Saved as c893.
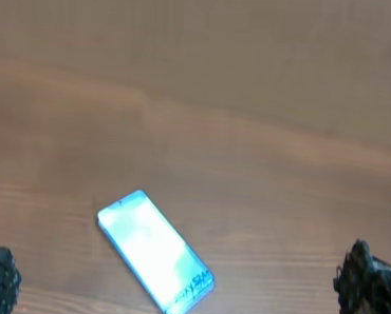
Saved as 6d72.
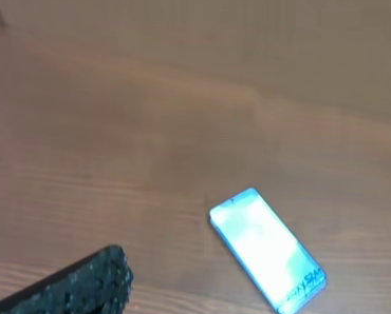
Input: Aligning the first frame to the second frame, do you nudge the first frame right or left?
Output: Right
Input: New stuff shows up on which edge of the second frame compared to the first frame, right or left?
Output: Left
